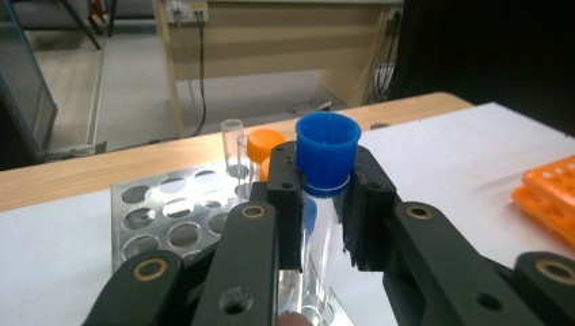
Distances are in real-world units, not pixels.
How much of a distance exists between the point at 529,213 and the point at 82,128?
198.5 cm

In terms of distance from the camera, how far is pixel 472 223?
29.8cm

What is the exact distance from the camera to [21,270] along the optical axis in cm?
22.6

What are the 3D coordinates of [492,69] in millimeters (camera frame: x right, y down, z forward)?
(798, -361, 1132)

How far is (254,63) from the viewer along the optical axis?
1.546 metres

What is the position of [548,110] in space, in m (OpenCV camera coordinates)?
(0.884, -0.177, 0.987)

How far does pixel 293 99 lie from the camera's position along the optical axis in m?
2.137

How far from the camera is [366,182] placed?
0.274 ft

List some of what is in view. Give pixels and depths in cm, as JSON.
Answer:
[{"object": "blue-capped tube", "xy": [327, 163], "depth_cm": 8.8}]

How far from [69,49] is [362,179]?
141.24 inches

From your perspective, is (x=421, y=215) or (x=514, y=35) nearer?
(x=421, y=215)

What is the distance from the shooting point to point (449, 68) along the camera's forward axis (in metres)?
1.295

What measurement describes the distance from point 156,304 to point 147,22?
4416 millimetres

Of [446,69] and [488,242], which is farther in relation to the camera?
[446,69]

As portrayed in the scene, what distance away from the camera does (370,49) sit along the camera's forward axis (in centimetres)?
174.7

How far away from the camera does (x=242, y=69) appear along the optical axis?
5.038 feet

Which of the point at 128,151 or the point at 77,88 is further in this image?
the point at 77,88

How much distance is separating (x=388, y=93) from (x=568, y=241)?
133.0 centimetres
